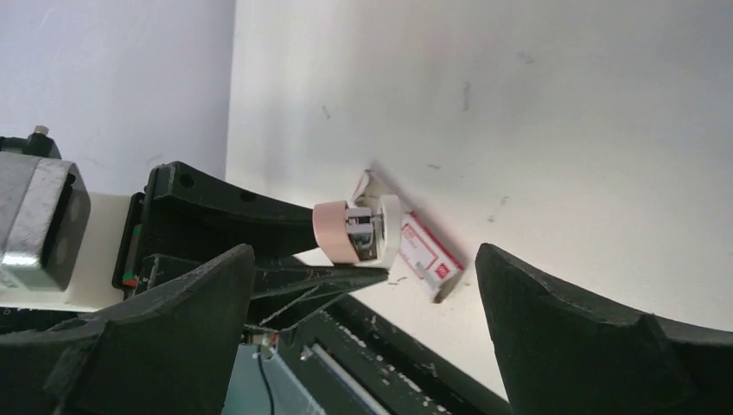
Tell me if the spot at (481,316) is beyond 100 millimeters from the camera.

Yes.

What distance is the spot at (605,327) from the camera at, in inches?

2.8 inches.

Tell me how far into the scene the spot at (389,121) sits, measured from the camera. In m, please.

0.353 meters.

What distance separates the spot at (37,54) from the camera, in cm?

57.3 centimeters.

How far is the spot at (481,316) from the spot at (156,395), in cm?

23.9 centimeters.

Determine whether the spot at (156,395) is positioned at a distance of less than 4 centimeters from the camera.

No.

